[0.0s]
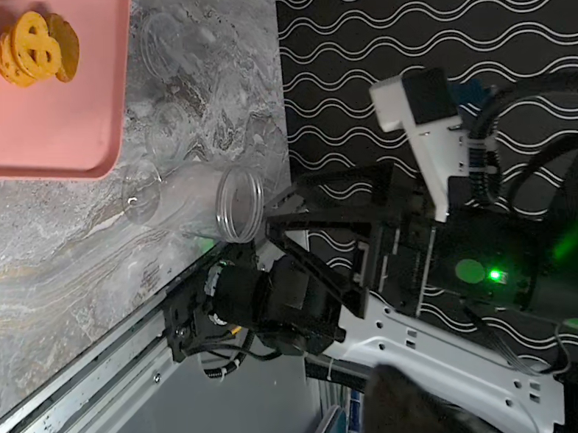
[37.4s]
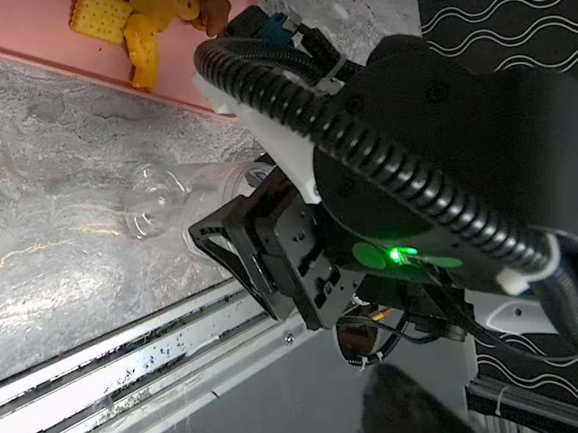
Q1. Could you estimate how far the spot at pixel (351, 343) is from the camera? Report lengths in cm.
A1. about 63.7 centimeters

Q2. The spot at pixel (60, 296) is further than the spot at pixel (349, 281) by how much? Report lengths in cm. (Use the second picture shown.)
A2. about 5.8 centimeters

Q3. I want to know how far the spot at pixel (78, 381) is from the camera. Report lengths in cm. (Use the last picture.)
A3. about 36.8 centimeters

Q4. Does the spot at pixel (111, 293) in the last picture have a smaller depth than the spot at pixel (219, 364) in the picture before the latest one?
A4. yes

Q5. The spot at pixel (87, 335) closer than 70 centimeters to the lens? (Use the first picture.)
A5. yes

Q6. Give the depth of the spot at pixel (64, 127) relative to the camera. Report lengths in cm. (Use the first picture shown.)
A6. about 37.7 centimeters

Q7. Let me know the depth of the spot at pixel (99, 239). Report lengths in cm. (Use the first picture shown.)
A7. about 43.4 centimeters

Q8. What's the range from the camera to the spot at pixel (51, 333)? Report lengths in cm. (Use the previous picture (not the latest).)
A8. about 39.4 centimeters

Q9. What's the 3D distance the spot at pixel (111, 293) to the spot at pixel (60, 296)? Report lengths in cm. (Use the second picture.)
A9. about 4.5 centimeters

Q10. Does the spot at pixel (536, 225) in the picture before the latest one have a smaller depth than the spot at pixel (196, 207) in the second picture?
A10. yes

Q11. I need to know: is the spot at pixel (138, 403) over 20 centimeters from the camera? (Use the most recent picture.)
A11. yes

